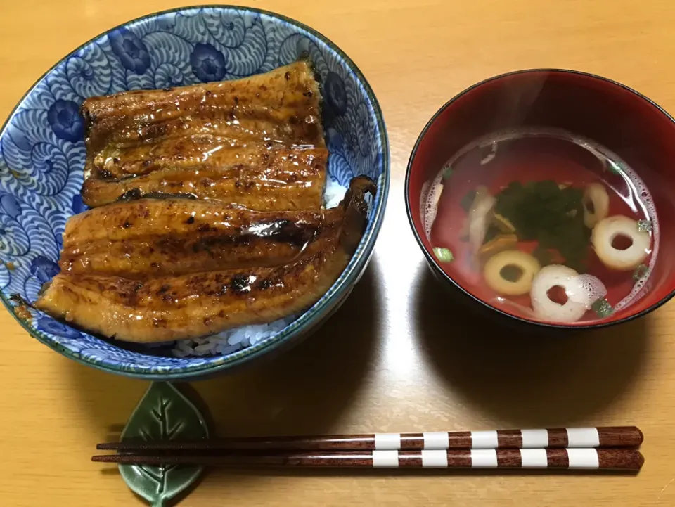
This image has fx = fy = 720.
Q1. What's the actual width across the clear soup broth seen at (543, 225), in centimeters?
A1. The clear soup broth seen at (543, 225): about 10.4 centimeters.

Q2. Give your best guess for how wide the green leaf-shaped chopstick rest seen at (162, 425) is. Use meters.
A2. I'd say 0.035 meters.

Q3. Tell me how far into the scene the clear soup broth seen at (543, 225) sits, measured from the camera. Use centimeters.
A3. About 30.9 centimeters from the camera.

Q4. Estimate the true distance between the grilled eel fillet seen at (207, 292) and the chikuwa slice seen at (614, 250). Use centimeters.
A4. Roughly 16.8 centimeters.

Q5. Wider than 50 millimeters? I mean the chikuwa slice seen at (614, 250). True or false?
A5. false

